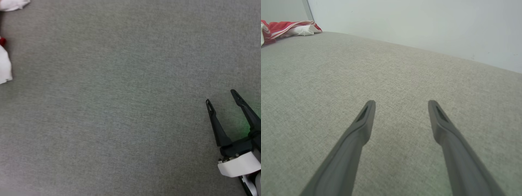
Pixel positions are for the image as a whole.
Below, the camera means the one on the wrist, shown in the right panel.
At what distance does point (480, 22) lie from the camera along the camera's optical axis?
0.37 metres

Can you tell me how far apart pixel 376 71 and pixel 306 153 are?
0.14 metres

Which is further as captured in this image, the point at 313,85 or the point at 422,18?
the point at 422,18

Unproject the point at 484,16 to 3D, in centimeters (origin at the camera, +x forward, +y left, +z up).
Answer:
(35.4, -26.8, 23.7)

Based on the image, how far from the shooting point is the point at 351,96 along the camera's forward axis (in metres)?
0.16

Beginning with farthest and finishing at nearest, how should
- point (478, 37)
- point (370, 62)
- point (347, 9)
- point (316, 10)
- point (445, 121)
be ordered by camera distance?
1. point (316, 10)
2. point (347, 9)
3. point (478, 37)
4. point (370, 62)
5. point (445, 121)

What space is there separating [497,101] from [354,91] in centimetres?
17.6

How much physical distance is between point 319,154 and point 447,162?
98 millimetres

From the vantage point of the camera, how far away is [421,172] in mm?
94

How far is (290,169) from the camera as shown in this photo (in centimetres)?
10.3

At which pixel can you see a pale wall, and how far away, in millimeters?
[444, 27], 434 millimeters

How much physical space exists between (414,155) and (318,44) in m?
0.36

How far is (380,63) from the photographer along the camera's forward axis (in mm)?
237

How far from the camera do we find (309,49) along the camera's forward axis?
0.999ft

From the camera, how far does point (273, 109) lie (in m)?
0.15

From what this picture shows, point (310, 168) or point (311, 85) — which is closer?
point (310, 168)

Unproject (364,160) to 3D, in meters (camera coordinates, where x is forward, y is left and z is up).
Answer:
(0.104, 0.021, -0.048)

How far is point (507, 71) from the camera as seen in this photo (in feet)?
0.75
